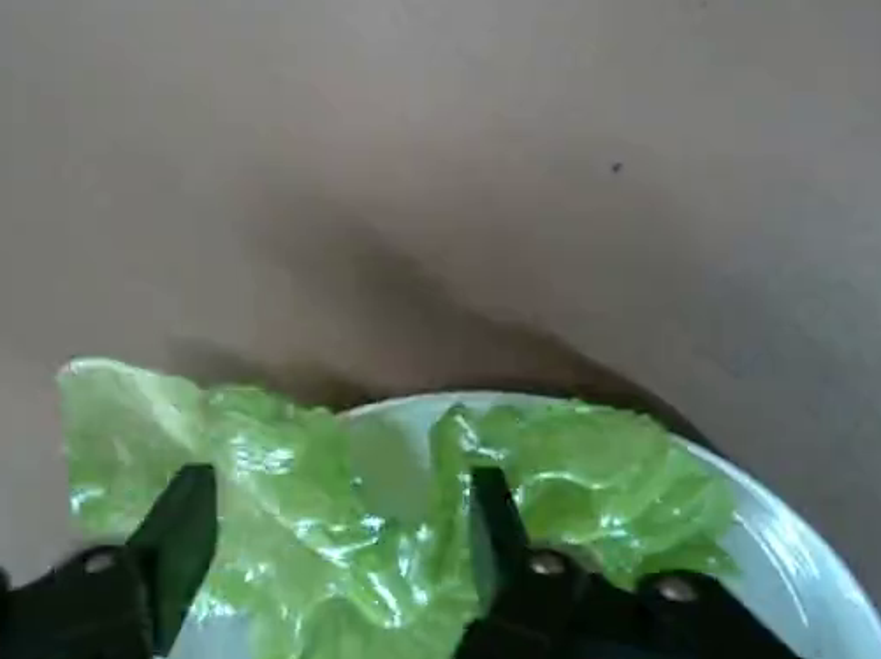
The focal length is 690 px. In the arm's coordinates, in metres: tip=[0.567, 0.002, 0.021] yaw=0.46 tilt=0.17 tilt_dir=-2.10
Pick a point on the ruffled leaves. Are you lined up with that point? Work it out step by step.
Ruffled leaves: at (342, 496)
Where the gripper would land: (344, 494)
Offset right in the image ≈ 0.000 m
Offset up in the image ≈ 0.003 m
Image right, in the arm's axes = (cos(yaw), sin(yaw)) = (cos(0.46), sin(0.46)) = (0.896, 0.444)
Image up, in the arm's axes = (-sin(yaw), cos(yaw)) = (-0.444, 0.896)
Move = offset right * image right + offset up * image up = 0.000 * (0.896, 0.444) + 0.003 * (-0.444, 0.896) = (-0.001, 0.003) m
Target = tip + move = (0.567, 0.002) + (-0.001, 0.003) = (0.566, 0.005) m
Distance to move = sqrt((-0.001)^2 + 0.003^2) = 0.003 m
Lined up (within 0.02 m)? 0.003 < 0.02, so yes
